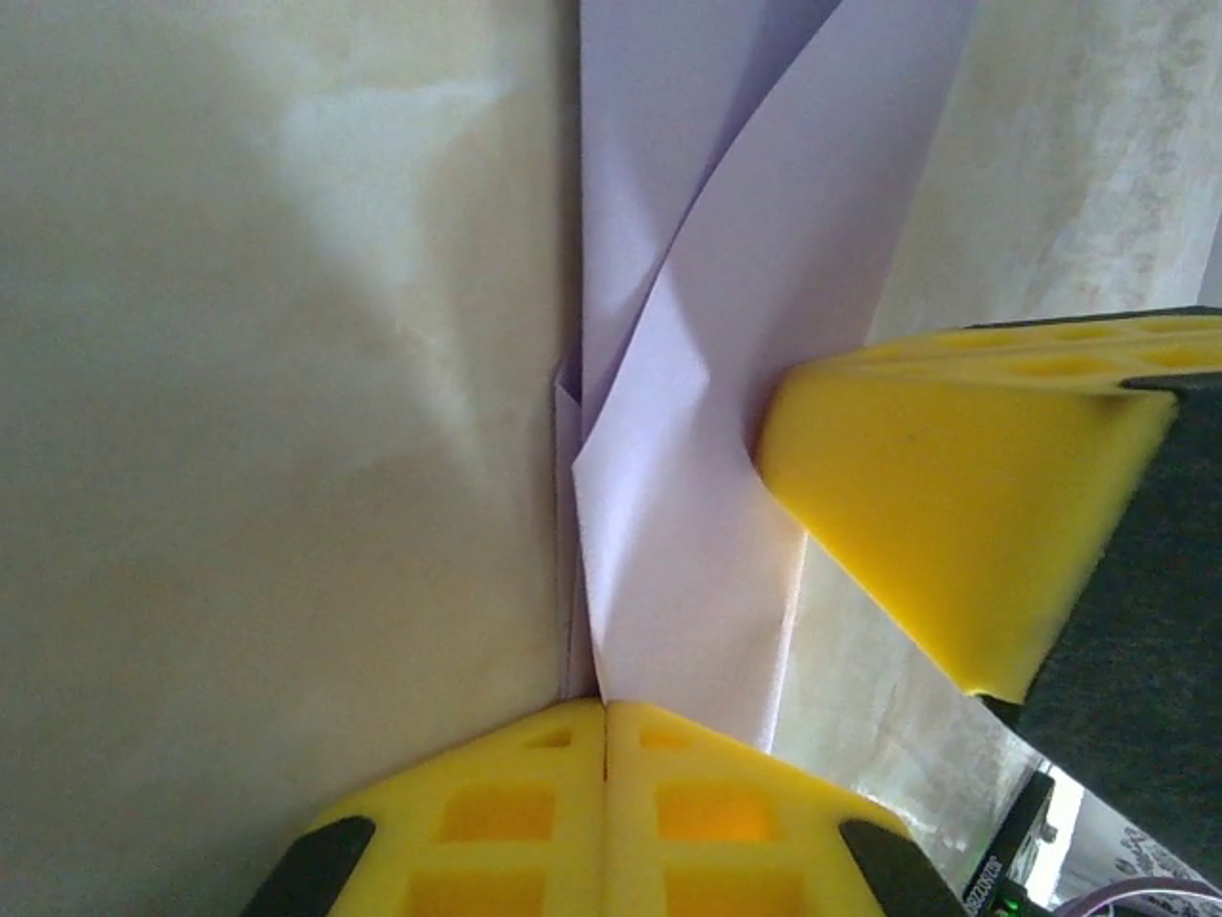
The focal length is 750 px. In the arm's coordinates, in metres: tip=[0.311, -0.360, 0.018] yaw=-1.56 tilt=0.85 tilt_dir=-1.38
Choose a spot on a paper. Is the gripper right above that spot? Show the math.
Paper: pixel (774, 268)
Going straight down, the gripper lands at: (589, 730)
Offset right in the picture ~ 0.025 m
Offset up in the picture ~ 0.057 m
Picture right, in the arm's axes = (cos(yaw), sin(yaw)) = (cos(-1.56), sin(-1.56)) = (0.011, -1.000)
Picture up, in the arm's axes = (-sin(yaw), cos(yaw)) = (1.000, 0.011)
Move = offset right * picture right + offset up * picture up = 0.025 * (0.011, -1.000) + 0.057 * (1.000, 0.011) = (0.057, -0.024) m
Target = tip + move = (0.311, -0.360) + (0.057, -0.024) = (0.368, -0.384) m
Distance to move = sqrt(0.057**2 + (-0.024)**2) = 0.062 m
Lined up (within 0.02 m)? 0.062 >= 0.02, so no
